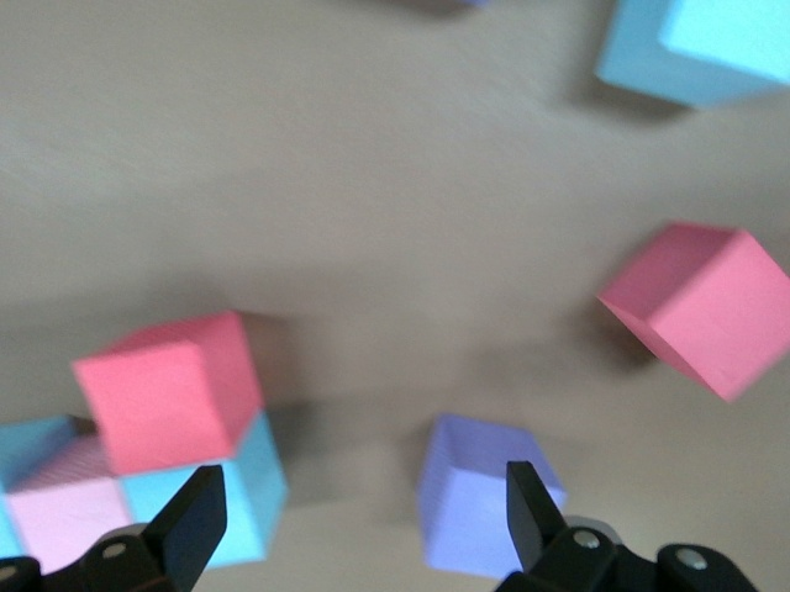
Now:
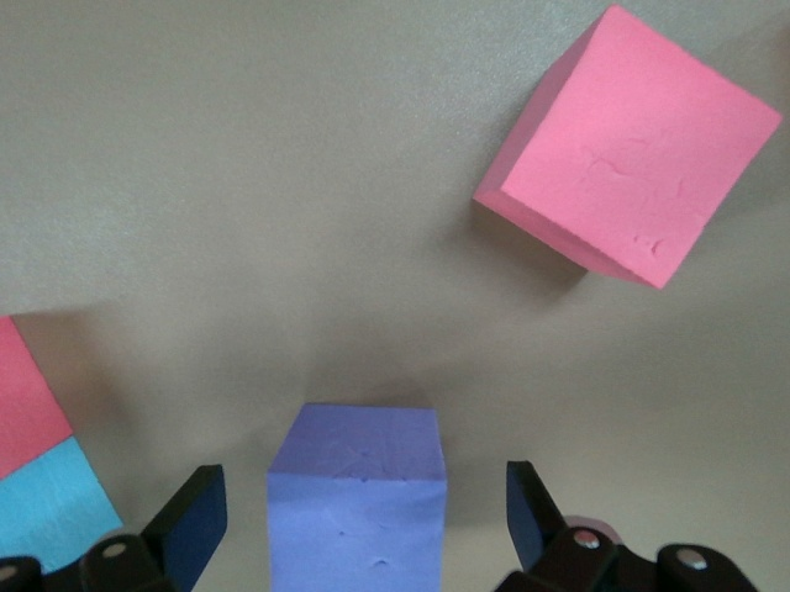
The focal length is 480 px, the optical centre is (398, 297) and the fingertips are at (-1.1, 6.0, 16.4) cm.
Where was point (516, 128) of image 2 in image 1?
[641, 261]
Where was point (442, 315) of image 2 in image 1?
[552, 368]
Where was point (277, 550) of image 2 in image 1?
[439, 517]
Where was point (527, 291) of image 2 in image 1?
[612, 363]
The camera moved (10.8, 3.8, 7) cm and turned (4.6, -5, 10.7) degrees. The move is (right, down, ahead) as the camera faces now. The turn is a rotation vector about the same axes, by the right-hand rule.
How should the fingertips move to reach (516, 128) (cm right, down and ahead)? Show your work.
Same point in image 1: (641, 261)
Lens distortion: small
Corrected for the turn = (641, 261) rotated by (-4.6, 5, -10.7) degrees = (686, 248)
Disparity in x = 686 − 516 = 170 px
Pixels from centre = 686 − 398 = 288 px
Depth = (focal length × move right − pixels from centre × move ahead) / disparity = (480 × 10.8 − 288 × 7) / 170 = (5184 − 2016) / 170 = 3168 / 170 = 18.6 cm
Right of the camera = (x − centre x) × depth / focal length = (516 − 398) × 18.6 / 480 = 4.6 cm
Down from the camera = (y − centre y) × depth / focal length = (128 − 297) × 18.6 / 480 = -6.5 cm
Offset = (right, down, depth) − fingertips = (4.6, -6.5, 18.6) − (-1.1, 6.0, 16.4) = (5.7, -12.5, 2.2) cm
Between the fingers? no
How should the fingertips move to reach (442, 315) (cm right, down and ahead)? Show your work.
Same point in image 1: (552, 368)
Lens distortion: small
Corrected for the turn = (552, 368) rotated by (-4.6, 5, -10.7) degrees = (617, 375)
Disparity in x = 617 − 442 = 175 px
Pixels from centre = 617 − 398 = 219 px
Depth = (focal length × move right − pixels from centre × move ahead) / disparity = (480 × 10.8 − 219 × 7) / 175 = (5184 − 1533) / 175 = 3651 / 175 = 20.9 cm
Right of the camera = (x − centre x) × depth / focal length = (442 − 398) × 20.9 / 480 = 1.9 cm
Down from the camera = (y − centre y) × depth / focal length = (315 − 297) × 20.9 / 480 = 0.8 cm
Offset = (right, down, depth) − fingertips = (1.9, 0.8, 20.9) − (-1.1, 6.0, 16.4) = (3.0, -5.2, 4.5) cm
Between the fingers? no
